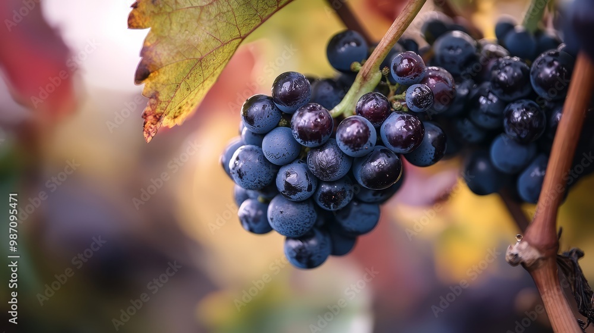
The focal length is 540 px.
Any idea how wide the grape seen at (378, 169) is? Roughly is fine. 14 millimetres
